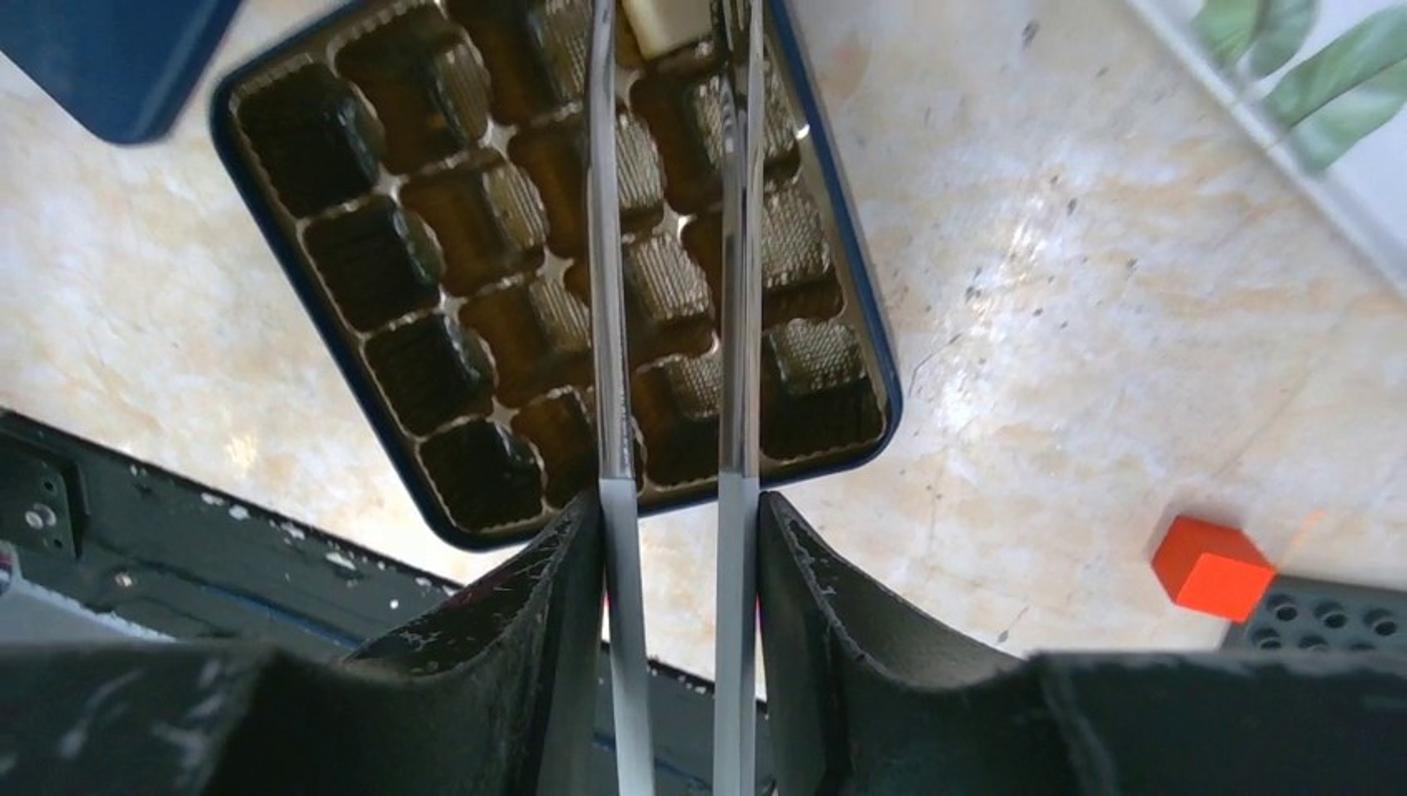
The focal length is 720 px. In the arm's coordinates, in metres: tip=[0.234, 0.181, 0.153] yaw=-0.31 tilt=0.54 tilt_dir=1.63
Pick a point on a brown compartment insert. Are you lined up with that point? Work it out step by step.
Brown compartment insert: at (306, 116)
Going straight down, the gripper lands at: (769, 328)
Error right in the image ≈ -0.159 m
Error up in the image ≈ 0.076 m
Image right, in the arm's axes = (cos(yaw), sin(yaw)) = (cos(-0.31), sin(-0.31)) = (0.952, -0.305)
Image up, in the arm's axes = (-sin(yaw), cos(yaw)) = (0.305, 0.952)
Move = error right * image right + error up * image up = -0.159 * (0.952, -0.305) + 0.076 * (0.305, 0.952) = (-0.128, 0.121) m
Target = tip + move = (0.234, 0.181) + (-0.128, 0.121) = (0.106, 0.302) m
Length of the move = sqrt((-0.128)^2 + 0.121^2) = 0.176 m
Lined up (within 0.02 m)? 0.176 >= 0.02, so no
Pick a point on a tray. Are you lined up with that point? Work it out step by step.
Tray: at (397, 128)
Going straight down, the gripper lands at: (769, 328)
Error right in the image ≈ -0.121 m
Error up in the image ≈ 0.072 m
Image right, in the arm's axes = (cos(yaw), sin(yaw)) = (cos(-0.31), sin(-0.31)) = (0.952, -0.305)
Image up, in the arm's axes = (-sin(yaw), cos(yaw)) = (0.305, 0.952)
Move = error right * image right + error up * image up = -0.121 * (0.952, -0.305) + 0.072 * (0.305, 0.952) = (-0.093, 0.105) m
Target = tip + move = (0.234, 0.181) + (-0.093, 0.105) = (0.141, 0.286) m
Length of the move = sqrt((-0.093)^2 + 0.105^2) = 0.140 m
Lined up (within 0.02 m)? 0.140 >= 0.02, so no
